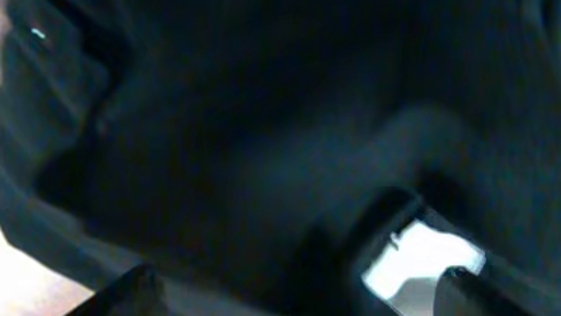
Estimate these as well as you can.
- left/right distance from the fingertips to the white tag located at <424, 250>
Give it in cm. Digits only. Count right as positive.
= 3.8
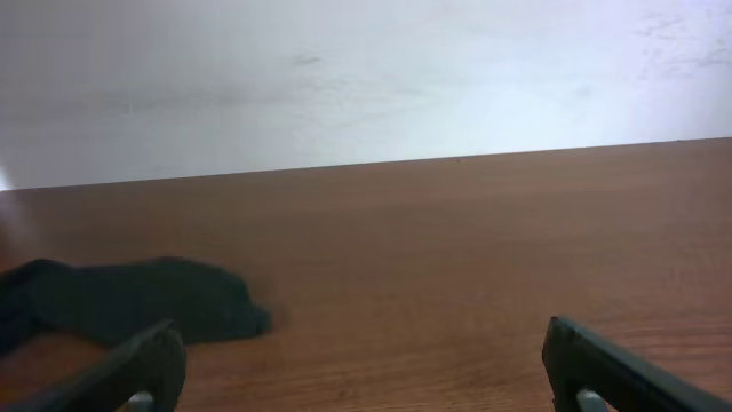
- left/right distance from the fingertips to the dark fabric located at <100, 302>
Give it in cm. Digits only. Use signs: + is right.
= -23.0
